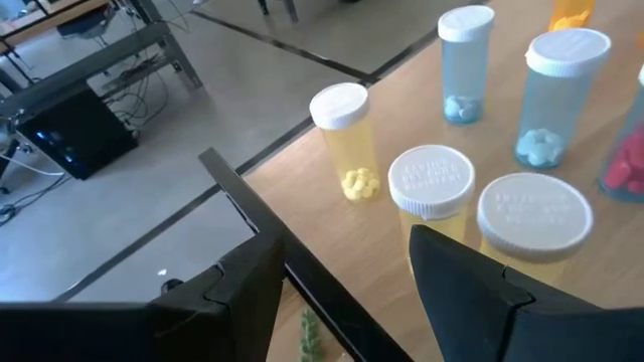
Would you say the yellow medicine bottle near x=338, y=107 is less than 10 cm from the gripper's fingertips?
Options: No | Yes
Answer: Yes
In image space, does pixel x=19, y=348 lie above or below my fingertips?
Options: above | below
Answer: below
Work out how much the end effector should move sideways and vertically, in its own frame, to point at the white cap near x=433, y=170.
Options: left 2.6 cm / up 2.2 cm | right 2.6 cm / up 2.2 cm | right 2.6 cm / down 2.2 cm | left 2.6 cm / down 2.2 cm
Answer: right 2.6 cm / up 2.2 cm
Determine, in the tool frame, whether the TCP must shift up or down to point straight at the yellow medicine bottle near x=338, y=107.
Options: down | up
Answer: up
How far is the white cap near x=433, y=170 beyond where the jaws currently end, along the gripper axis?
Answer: 0.7 cm
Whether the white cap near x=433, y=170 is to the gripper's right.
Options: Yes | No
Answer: Yes
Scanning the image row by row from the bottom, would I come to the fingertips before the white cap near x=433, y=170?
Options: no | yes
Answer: yes
